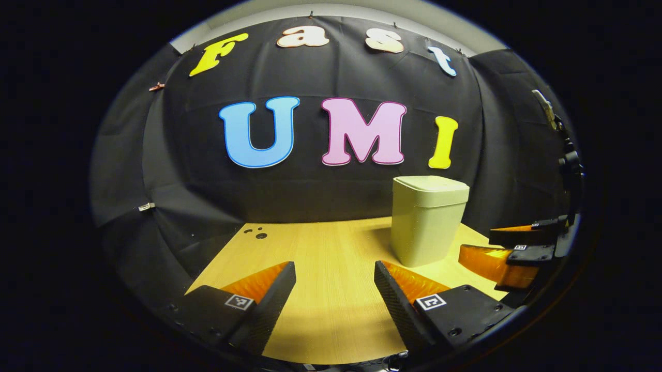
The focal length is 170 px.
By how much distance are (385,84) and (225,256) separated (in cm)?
102.2

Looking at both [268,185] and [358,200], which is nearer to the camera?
[268,185]

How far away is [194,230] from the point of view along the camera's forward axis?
1.963 feet

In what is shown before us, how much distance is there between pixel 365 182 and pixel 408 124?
355 mm

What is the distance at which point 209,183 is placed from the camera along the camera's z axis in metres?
0.609

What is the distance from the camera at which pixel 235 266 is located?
0.444 meters

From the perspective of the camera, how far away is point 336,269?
1.523 ft

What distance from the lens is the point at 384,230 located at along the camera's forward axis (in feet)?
2.305

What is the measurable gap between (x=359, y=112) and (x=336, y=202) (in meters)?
0.452

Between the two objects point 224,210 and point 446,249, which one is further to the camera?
point 224,210

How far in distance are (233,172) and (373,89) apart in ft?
2.329

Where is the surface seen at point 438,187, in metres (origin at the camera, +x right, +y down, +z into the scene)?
(0.253, -0.009, 0.338)

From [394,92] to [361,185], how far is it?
500 millimetres

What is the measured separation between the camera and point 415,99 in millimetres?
573

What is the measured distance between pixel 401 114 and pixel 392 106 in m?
0.054

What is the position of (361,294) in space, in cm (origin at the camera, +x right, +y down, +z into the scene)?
(7.5, 30.6, 34.7)

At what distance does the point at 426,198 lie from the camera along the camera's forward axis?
339 millimetres

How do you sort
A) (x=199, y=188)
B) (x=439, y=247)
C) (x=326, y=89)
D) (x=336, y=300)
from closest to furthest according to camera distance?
(x=336, y=300) → (x=439, y=247) → (x=326, y=89) → (x=199, y=188)

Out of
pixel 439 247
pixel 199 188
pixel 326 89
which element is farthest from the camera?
pixel 199 188

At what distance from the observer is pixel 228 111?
50.8 centimetres

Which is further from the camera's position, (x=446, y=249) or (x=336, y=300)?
(x=446, y=249)

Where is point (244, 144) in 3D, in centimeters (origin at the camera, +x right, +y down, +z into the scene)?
(-34.9, -21.2, 57.0)

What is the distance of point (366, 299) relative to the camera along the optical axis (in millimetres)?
325
